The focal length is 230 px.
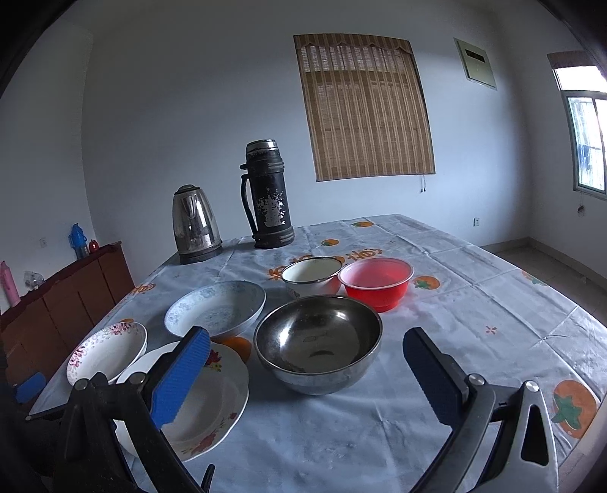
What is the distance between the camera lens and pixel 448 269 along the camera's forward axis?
0.415 metres

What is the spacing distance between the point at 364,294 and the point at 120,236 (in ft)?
8.784

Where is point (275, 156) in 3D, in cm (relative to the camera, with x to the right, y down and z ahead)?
(-8.9, -31.2, 64.6)

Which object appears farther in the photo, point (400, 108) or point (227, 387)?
point (400, 108)

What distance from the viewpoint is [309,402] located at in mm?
202

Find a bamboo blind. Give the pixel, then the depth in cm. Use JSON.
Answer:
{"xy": [364, 106], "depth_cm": 170.7}

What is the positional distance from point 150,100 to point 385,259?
2.530 meters

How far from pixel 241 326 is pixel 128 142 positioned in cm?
249.3

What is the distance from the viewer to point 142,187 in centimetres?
179.0

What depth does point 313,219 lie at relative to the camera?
79.71 inches

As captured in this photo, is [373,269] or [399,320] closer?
[399,320]

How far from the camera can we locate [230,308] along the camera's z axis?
391 millimetres

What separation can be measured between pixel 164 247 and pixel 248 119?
1443mm

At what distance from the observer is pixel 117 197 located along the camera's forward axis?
70.43 inches

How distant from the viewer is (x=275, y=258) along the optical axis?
0.613 metres

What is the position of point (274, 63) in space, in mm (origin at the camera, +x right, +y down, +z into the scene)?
(-281, -1743, 1497)

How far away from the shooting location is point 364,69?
1566mm
